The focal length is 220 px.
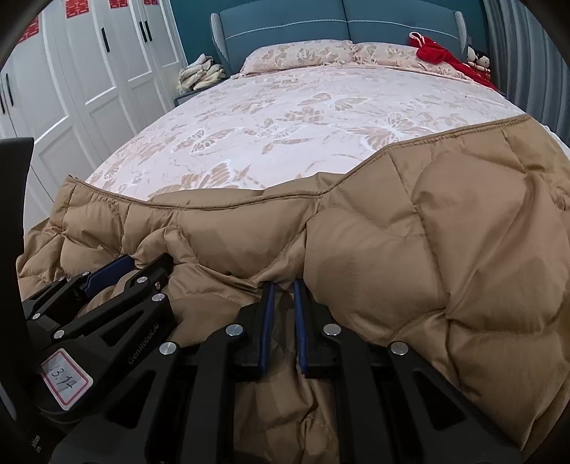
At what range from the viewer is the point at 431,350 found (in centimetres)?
6.2

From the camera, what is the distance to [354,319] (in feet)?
0.289

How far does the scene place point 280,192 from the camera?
0.135 m

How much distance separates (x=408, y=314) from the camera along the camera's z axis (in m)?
0.073

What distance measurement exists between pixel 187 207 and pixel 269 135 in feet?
0.649

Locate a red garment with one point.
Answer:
(442, 55)

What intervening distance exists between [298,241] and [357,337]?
0.207ft

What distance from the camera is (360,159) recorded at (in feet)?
0.699

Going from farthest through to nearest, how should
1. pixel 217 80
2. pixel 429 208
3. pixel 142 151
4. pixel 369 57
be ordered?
pixel 217 80, pixel 369 57, pixel 142 151, pixel 429 208

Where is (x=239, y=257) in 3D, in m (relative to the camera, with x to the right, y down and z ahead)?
(-0.026, 0.015, 0.122)

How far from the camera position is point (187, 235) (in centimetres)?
13.6

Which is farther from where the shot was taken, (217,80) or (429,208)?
(217,80)

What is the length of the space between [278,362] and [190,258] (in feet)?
0.282

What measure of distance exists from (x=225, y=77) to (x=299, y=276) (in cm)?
174.1

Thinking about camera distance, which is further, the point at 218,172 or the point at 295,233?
the point at 218,172

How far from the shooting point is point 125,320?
0.071 meters

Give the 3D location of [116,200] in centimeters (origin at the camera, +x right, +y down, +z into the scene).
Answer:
(-15.7, -2.9, 15.8)

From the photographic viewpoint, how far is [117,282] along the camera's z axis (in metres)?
0.135
